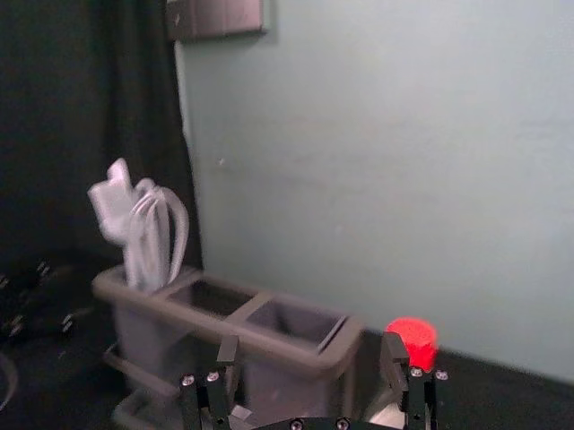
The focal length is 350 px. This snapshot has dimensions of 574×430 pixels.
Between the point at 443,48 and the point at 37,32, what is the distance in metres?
0.770

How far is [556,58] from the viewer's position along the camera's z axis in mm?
564

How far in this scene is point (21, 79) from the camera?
68.0 centimetres

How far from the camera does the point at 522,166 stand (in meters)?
0.622

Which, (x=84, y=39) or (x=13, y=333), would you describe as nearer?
(x=13, y=333)

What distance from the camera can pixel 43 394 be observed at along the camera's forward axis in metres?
0.393

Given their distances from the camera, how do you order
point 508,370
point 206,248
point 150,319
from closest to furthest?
point 150,319, point 508,370, point 206,248

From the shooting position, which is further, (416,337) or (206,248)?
(206,248)

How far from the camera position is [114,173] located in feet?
1.055

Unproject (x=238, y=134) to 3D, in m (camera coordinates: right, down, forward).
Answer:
(-0.118, -0.200, 0.870)

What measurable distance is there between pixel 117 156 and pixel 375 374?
74.1 cm

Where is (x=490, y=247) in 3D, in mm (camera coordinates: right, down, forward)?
(396, 62, 681)

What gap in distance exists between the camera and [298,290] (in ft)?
2.991

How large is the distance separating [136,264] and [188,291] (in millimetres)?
52

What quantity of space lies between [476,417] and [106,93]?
886 millimetres

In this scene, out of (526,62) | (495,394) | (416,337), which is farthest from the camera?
(526,62)

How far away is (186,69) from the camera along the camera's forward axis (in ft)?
2.901

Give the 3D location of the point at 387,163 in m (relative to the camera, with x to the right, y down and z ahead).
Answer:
(0.208, -0.108, 0.728)

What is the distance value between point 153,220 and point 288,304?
0.132 metres

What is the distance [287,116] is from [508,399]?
0.641 meters

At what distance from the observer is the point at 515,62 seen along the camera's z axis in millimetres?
588

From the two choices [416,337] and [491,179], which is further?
[491,179]

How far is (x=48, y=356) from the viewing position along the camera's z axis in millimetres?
452
